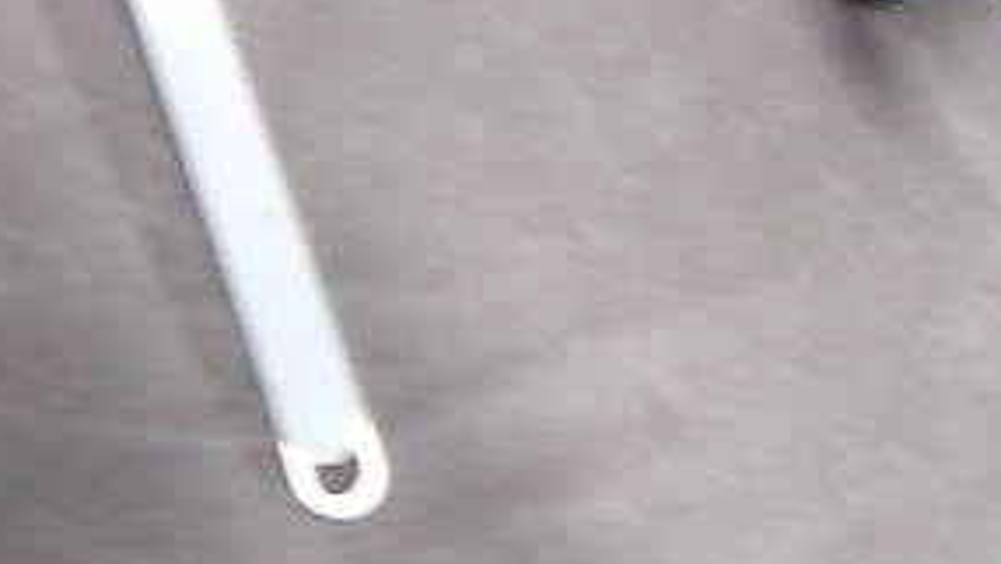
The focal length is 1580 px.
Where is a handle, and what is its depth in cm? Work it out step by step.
Location: (306, 376)
Opposite edges: (193, 194), (279, 165)
Apparent size = sqrt((279 - 193)^2 + (194 - 165)^2) = 91 px
True size: about 2.0 cm
Depth = focal length * true size / apparent size = 1580 * 2.0 / 91 = 34.7 cm
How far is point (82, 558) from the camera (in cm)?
32.5
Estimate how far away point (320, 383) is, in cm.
34.8
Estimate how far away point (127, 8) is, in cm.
38.3
